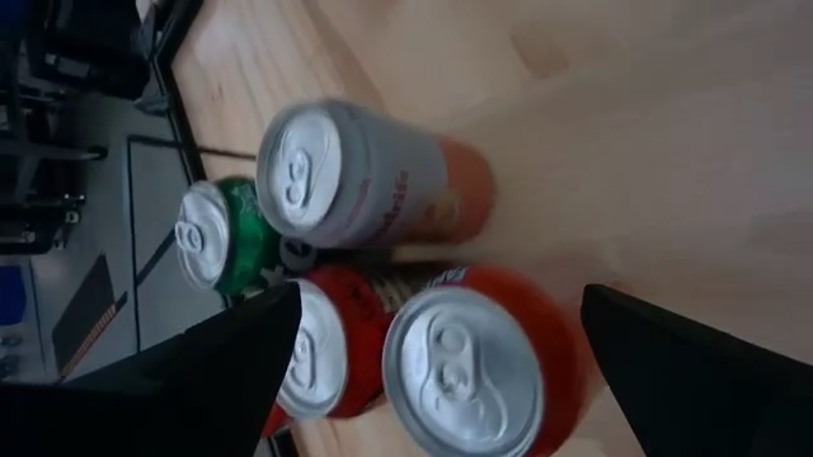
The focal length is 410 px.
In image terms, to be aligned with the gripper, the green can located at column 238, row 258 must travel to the right.
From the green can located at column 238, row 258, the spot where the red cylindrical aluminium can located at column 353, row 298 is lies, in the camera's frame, 6.5 centimeters to the right, 1.3 centimeters down and 4.4 centimeters back.
